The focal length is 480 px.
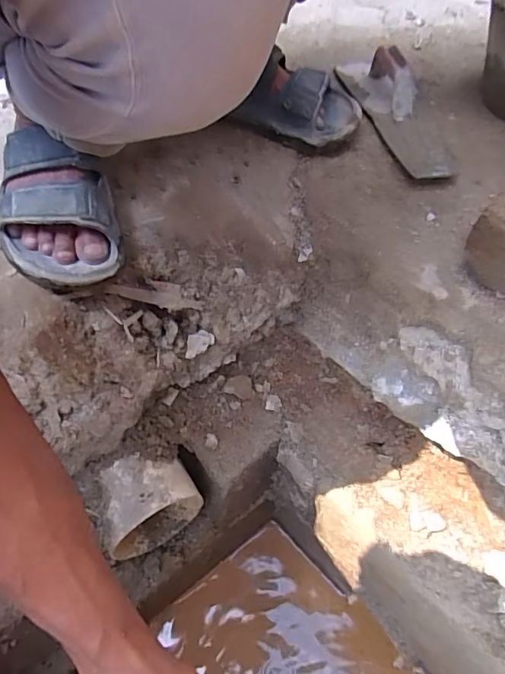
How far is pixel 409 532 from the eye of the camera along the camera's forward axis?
1.582ft

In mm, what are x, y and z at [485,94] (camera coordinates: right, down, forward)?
(314, -326, 648)

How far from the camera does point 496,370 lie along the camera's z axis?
406mm

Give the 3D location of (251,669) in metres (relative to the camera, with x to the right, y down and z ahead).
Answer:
(-0.002, 0.482, 0.699)

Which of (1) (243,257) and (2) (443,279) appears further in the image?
(1) (243,257)

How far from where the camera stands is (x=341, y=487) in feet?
1.680

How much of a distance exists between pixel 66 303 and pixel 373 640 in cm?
60.8

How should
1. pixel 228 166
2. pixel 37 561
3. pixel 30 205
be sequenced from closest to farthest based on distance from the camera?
pixel 37 561, pixel 30 205, pixel 228 166

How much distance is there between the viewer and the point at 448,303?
0.443 meters

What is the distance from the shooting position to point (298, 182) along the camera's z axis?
0.557 m

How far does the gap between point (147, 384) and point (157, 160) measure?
0.872ft

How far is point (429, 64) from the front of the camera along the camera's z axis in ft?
2.358

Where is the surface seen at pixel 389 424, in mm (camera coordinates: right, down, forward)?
(154, 98, 540)

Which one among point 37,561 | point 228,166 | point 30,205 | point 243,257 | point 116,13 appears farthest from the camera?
point 228,166

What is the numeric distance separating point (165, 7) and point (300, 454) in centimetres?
44.4

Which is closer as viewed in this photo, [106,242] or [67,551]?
[67,551]

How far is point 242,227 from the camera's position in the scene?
510 millimetres

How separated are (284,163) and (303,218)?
90 millimetres

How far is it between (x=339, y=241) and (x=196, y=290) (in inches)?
6.38

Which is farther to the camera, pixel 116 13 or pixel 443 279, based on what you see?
pixel 443 279

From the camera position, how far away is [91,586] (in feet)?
0.988

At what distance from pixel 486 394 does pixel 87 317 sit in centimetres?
37.5

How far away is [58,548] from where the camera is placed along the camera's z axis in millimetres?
291
